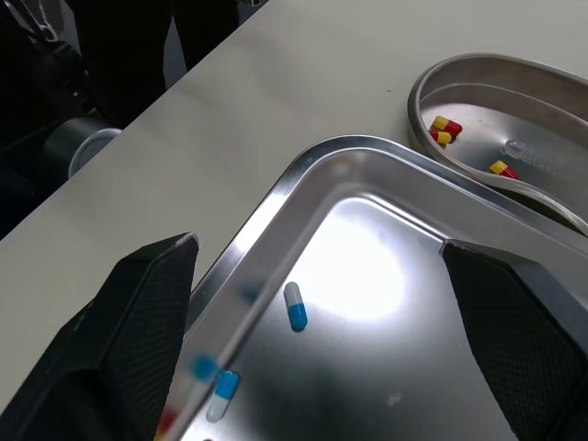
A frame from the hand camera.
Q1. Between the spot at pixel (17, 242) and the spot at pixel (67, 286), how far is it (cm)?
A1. That's roughly 3.9 centimeters.

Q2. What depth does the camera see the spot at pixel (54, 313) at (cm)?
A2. Approximately 17.4 centimeters.

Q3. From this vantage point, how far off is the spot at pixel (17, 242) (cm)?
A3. Estimated at 18.8 centimeters.

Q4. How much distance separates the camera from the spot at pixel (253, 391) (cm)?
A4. Around 16.1 centimeters.

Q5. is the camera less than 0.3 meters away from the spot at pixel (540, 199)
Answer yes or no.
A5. yes

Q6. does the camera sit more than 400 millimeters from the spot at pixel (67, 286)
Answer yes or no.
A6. no

